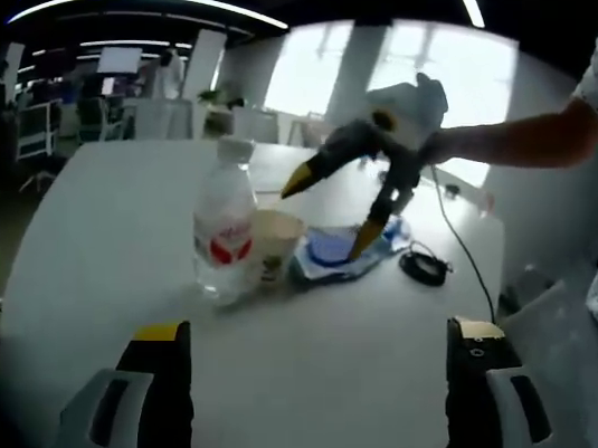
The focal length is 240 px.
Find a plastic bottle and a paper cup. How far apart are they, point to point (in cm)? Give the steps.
Plastic bottle: pixel (226, 207), depth ≈ 19.5 cm
Paper cup: pixel (278, 231), depth ≈ 26.9 cm
Gap across the image ≈ 4.3 cm
Depth gap = 26.9 - 19.5 = 7.4 cm
Straight-line distance = √(gap across the image² + depth gap²) = √(4.3² + 7.4²) = 8.6 cm
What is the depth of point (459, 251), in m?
0.60
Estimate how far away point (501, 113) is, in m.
1.64
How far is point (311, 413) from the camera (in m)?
0.16
